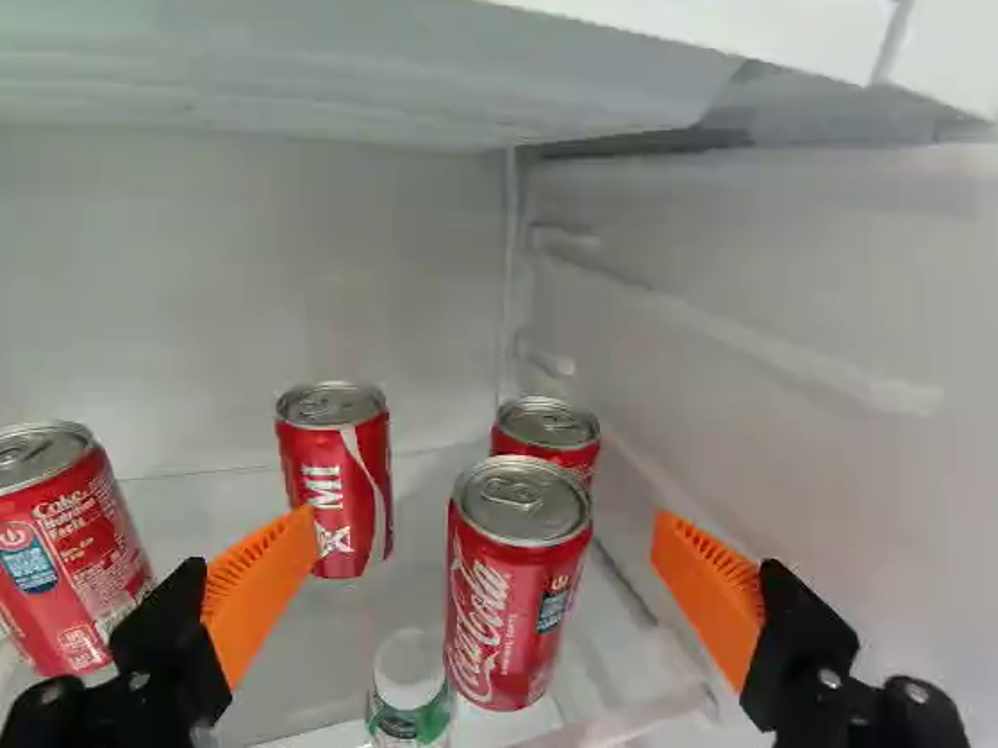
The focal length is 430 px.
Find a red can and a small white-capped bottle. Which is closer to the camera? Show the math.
Red can: pixel (520, 586), depth ~ 15.1 cm
Small white-capped bottle: pixel (413, 700), depth ~ 23.2 cm
Compare the depths: 15.1 < 23.2
Answer: red can
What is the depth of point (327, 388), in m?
0.23
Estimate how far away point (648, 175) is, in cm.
20.7
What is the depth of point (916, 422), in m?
0.12
